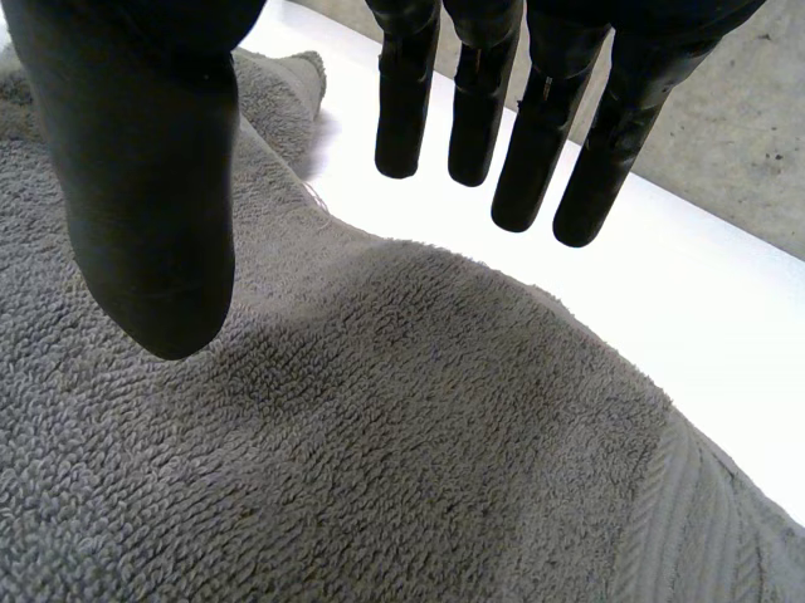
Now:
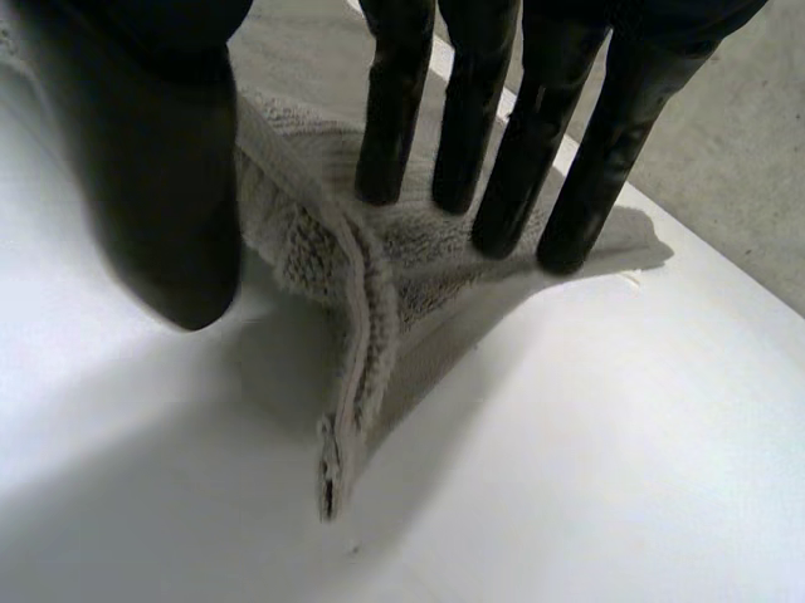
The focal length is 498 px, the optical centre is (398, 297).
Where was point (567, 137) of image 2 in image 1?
[690, 204]
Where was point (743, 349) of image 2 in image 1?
out of view
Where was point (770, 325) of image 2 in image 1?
out of view
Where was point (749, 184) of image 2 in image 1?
out of view
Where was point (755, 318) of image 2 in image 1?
out of view
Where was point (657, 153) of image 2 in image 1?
[799, 210]
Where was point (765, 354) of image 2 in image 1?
out of view
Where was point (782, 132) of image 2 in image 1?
out of view
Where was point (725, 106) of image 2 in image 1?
out of view
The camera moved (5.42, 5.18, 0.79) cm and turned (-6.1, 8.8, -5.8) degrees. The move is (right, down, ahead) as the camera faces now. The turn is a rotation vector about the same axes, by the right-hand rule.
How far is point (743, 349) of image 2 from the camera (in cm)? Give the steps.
Same point in image 1: out of view, so can't triangulate
Depth by eye ≈ 38.9 cm
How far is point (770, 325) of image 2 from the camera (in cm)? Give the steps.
Same point in image 1: out of view, so can't triangulate
Depth by eye ≈ 45.5 cm
